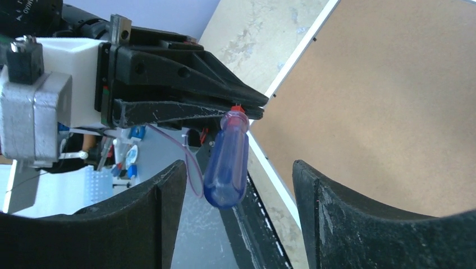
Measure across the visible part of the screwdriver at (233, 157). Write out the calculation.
Physical size ≈ 1.9 cm
Endpoints: (211, 156), (247, 158)
Size in pixels = sqrt((247 - 211)^2 + (158 - 156)^2) = 36 px
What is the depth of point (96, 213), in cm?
6.7
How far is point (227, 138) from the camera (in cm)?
13.5
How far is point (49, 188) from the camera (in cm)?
232.9
